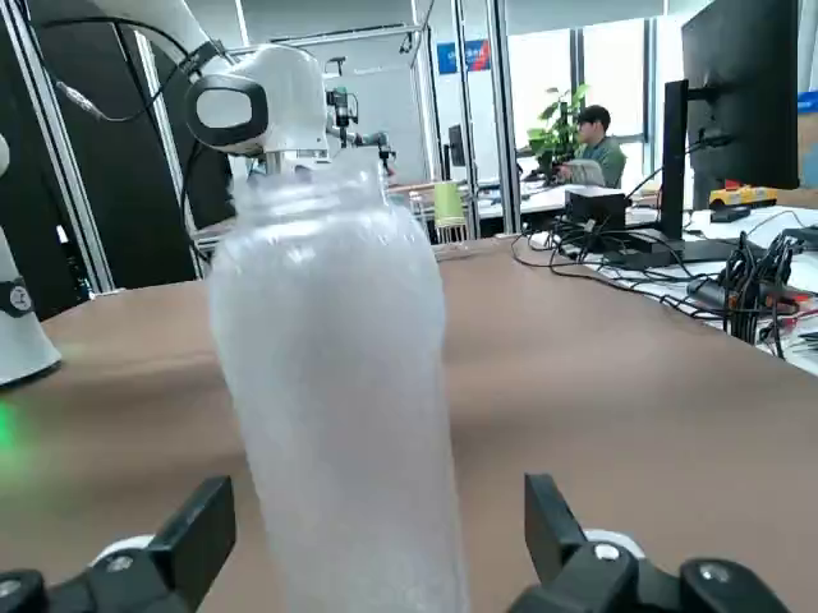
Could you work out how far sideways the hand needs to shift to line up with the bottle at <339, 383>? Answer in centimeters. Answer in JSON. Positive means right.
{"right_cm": -1.5}
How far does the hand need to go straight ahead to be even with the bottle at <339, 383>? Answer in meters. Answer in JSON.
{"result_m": 0.008}
